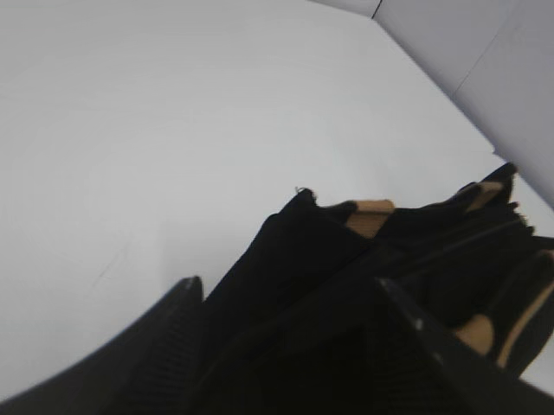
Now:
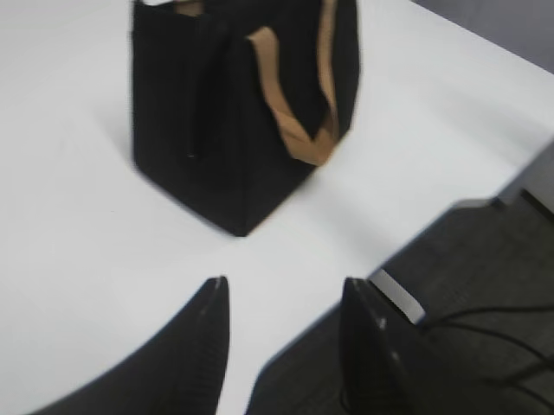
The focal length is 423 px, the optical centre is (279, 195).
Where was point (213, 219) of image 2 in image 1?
out of view
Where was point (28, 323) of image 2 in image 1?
out of view
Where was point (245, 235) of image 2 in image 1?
out of view
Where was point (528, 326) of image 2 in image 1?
out of view
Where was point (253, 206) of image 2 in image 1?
out of view
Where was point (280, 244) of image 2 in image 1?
out of view
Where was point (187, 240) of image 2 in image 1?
out of view
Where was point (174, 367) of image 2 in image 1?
on the gripper
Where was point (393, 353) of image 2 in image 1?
on the gripper
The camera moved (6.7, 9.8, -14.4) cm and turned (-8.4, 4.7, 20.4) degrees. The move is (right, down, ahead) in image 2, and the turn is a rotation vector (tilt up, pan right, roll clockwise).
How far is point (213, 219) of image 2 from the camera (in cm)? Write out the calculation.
Match in image 1: out of view, so can't triangulate
Depth ≈ 40.0 cm
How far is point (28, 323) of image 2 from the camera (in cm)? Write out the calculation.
Match in image 1: out of view, so can't triangulate
Depth ≈ 32.8 cm
